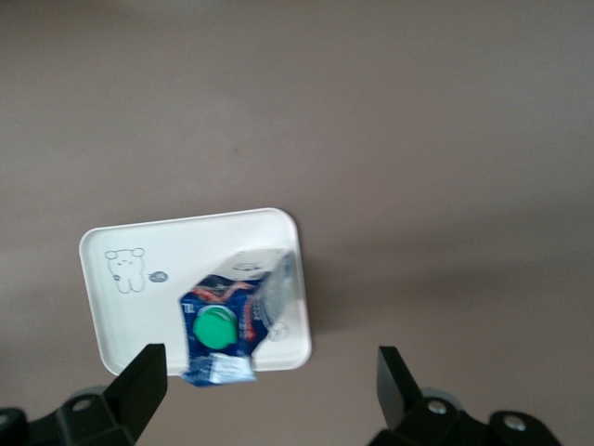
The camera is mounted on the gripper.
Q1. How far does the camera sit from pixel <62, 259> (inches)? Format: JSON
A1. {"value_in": 20.5}

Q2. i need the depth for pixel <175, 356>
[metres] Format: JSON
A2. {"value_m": 0.516}

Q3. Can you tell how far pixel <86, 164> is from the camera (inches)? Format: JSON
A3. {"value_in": 19.5}

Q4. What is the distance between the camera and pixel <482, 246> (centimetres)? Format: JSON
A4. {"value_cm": 44.7}

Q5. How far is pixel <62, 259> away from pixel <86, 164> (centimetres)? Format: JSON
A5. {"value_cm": 14.5}

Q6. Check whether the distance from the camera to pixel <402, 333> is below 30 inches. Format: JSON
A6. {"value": true}

